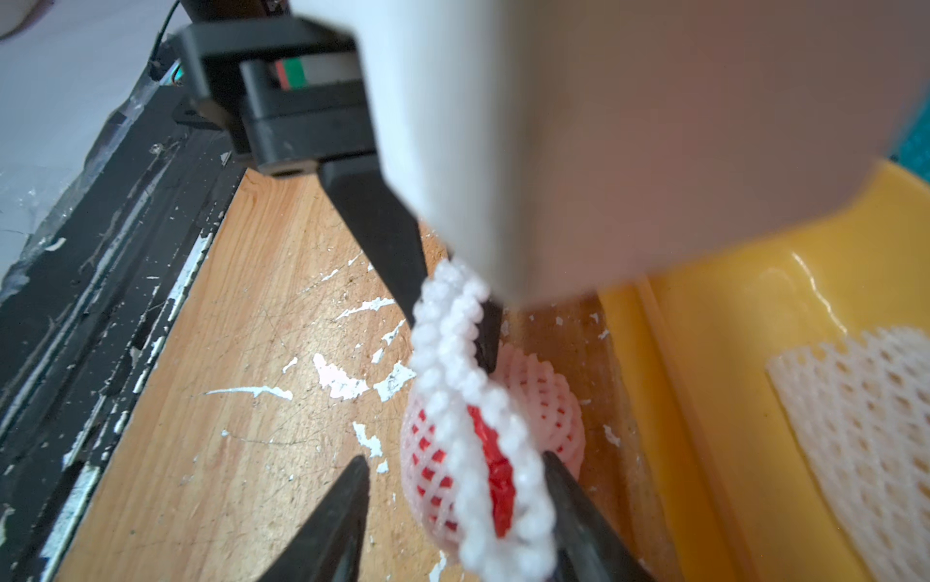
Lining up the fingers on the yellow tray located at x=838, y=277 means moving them 23 cm right and 0 cm up.
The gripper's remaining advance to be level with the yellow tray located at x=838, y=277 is 12 cm.
